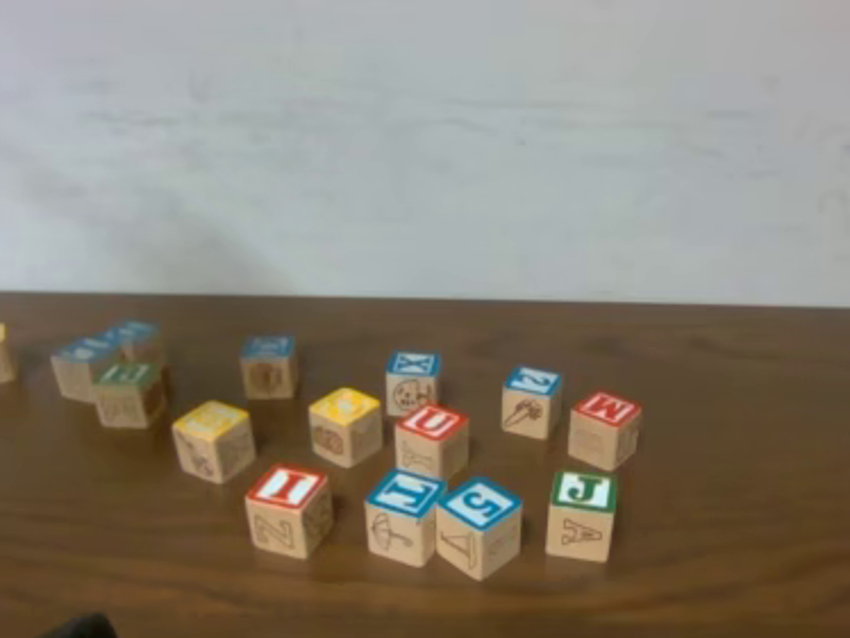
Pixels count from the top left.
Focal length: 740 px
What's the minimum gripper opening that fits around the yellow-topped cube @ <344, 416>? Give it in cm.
Roughly 3.7 centimeters.
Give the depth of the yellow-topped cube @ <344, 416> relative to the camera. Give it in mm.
Depth: 399 millimeters.
